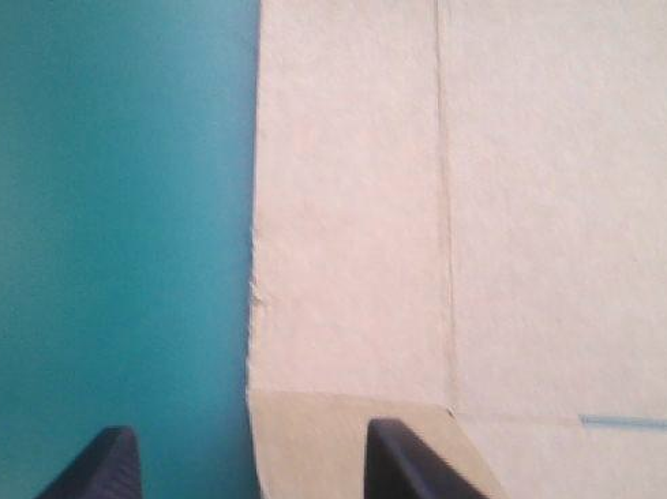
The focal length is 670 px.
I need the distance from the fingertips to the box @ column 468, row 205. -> 261 mm
